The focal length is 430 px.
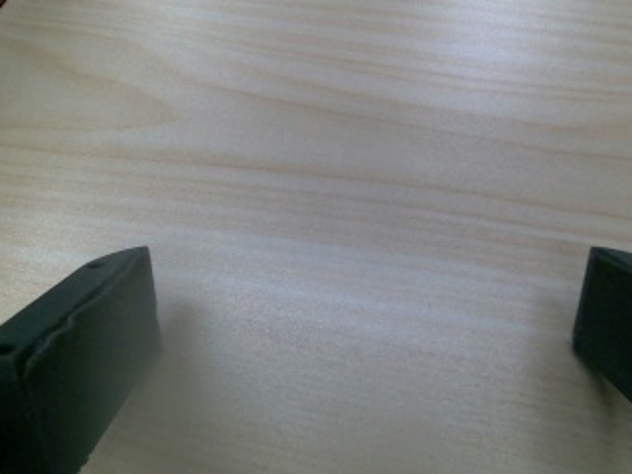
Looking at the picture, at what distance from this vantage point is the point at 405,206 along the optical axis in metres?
0.112

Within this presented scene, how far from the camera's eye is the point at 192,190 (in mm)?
116

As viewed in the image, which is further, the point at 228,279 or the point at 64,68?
the point at 64,68

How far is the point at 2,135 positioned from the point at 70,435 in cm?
10.3

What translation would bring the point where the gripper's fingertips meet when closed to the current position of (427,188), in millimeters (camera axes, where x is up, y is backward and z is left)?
(19, -3, -18)

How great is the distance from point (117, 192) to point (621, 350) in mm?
119

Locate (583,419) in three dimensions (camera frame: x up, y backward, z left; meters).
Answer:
(-0.039, -0.089, -0.057)

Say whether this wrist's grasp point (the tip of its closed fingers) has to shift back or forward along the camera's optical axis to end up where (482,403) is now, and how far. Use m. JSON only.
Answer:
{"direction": "back", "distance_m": 0.021}

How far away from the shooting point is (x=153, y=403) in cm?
9.3

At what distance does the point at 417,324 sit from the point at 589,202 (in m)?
0.059

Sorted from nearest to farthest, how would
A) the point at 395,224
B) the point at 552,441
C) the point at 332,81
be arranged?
the point at 552,441 < the point at 395,224 < the point at 332,81

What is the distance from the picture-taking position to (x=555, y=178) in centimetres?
11.5

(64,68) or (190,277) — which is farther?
(64,68)

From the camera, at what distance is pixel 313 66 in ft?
0.443

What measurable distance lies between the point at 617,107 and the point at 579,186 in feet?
0.109

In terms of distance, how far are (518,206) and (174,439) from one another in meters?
0.099

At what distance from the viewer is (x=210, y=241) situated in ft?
0.359

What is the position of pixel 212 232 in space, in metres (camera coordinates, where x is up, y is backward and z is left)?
(0.001, -0.111, 0.026)

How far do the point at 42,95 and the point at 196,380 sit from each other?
3.99 inches

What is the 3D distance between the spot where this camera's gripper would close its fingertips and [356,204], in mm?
15

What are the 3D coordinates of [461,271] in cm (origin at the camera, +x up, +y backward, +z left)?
(-0.8, -10.4, -3.6)

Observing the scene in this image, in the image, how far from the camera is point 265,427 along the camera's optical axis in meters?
0.090

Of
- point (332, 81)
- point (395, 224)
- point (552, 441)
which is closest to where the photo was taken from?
point (552, 441)

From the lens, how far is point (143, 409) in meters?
0.092

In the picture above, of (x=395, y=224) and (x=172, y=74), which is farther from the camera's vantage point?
(x=172, y=74)

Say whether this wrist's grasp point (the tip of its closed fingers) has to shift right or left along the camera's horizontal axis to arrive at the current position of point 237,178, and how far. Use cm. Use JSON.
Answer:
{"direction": "left", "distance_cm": 3.3}

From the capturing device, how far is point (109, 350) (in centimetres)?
7.0
